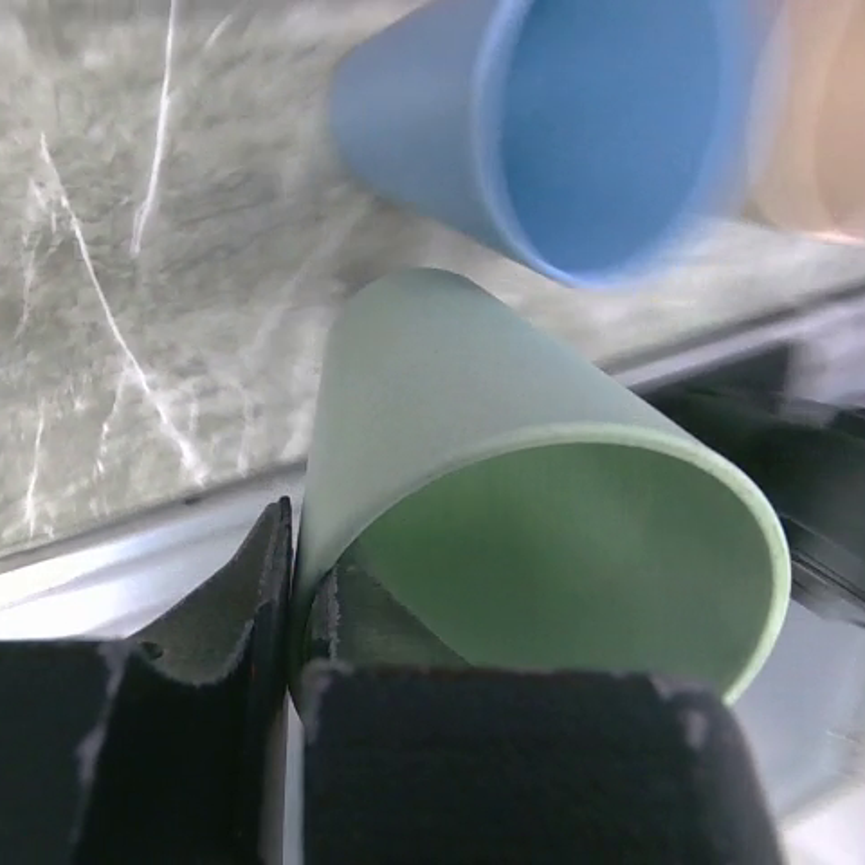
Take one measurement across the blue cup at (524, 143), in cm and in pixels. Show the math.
Physical size ≈ 13.8 cm
Edges: (336, 143), (745, 143)
Size in pixels = 745 - 336 = 409 px
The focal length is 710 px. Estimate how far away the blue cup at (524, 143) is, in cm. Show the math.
Depth = focal length × physical size / size in pixels = 710 × 13.8 / 409 = 24.0 cm
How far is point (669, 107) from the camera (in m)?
0.20
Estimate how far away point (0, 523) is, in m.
0.28
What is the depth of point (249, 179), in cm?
26.9
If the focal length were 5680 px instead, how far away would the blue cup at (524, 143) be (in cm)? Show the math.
Depth = focal length × physical size / size in pixels = 5680 × 13.8 / 409 = 191.6 cm
